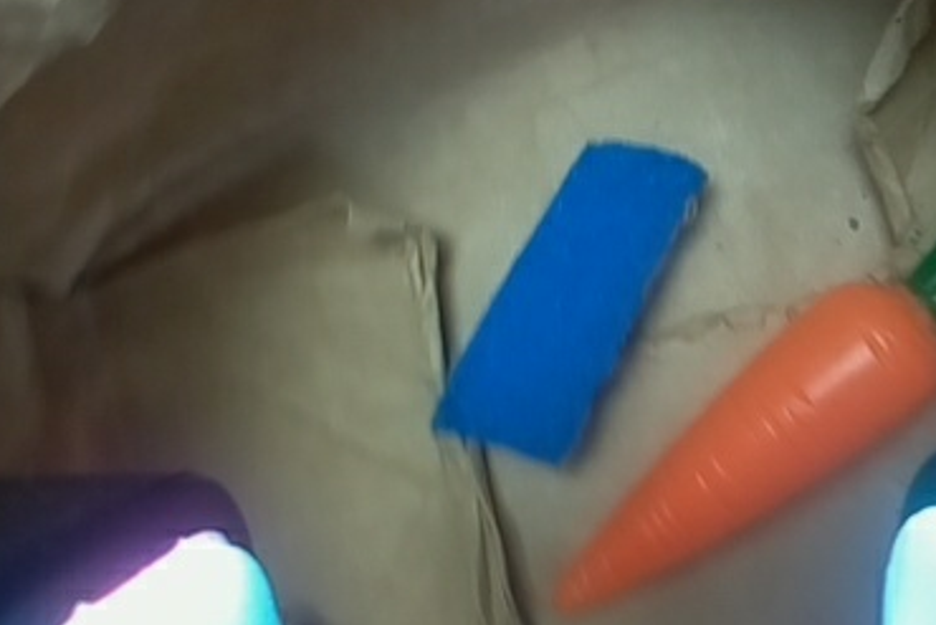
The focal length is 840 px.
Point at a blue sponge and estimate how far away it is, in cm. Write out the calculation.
Location: (540, 358)
Edge pixels: (496, 444), (646, 148)
Span in the image = √((646 − 496)² + (444 − 148)²) = 332 px
True span ≈ 6.8 cm
Depth = focal length × true span ÷ span in the image = 840 × 6.8 ÷ 332 = 17.2 cm
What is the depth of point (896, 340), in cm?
15.7
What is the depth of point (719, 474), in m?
0.165
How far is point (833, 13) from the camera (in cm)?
18.3
